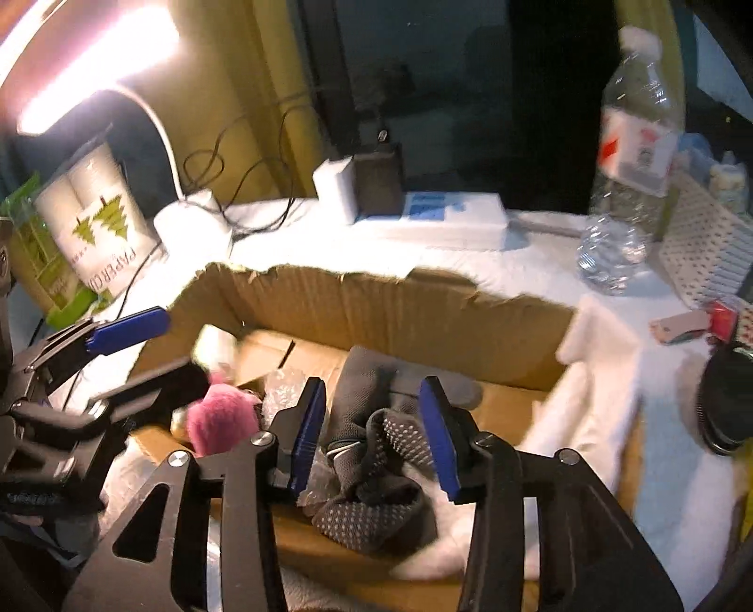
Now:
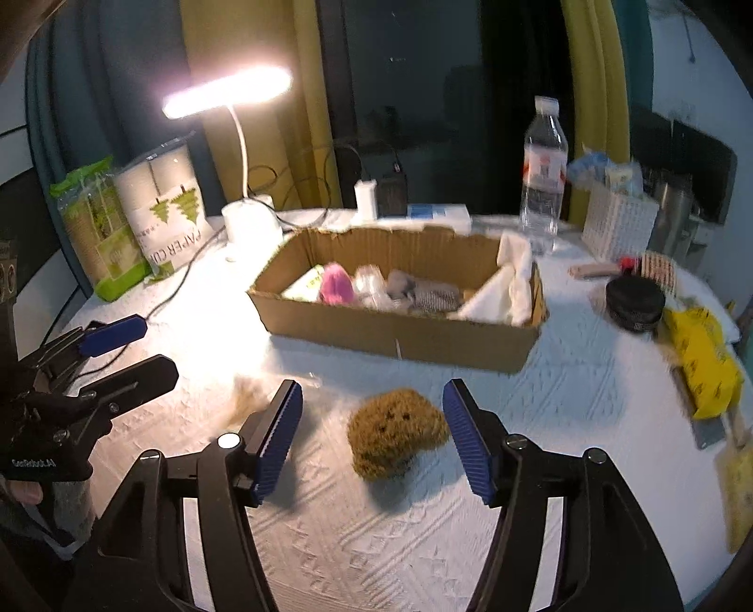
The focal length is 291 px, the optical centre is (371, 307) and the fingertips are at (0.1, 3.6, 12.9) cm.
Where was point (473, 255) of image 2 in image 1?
[512, 334]
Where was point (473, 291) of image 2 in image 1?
[508, 397]
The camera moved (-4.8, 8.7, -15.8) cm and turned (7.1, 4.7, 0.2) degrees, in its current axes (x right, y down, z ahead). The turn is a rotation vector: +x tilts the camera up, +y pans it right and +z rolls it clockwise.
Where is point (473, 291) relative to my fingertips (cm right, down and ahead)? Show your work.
Match in image 1: (508, 397)
Lens distortion: noticeable, but triangulation still works here
With the camera's turn undone = (508, 397) rotated by (-7.1, -4.7, -0.2) degrees = (486, 434)
Parallax in y = 434 - 291 = 143 px
Pixels from centre = 434 - 307 = 127 px
Depth = (focal length · move down - pixels from centre · move ahead) / parallax = (291 · 8.7 - 127 · (-15.8)) / 143 = (2531.7 - (-2006.6)) / 143 = 4538.3 / 143 = 31.7 cm
Right of the camera ≈ 11.6 cm
Down from the camera ≈ -1.9 cm
Offset = (right, down, depth) - fingertips = (11.6, -1.9, 31.7) - (0.1, 3.6, 12.9) = (11.5, -5.5, 18.8) cm
Between the fingers? no
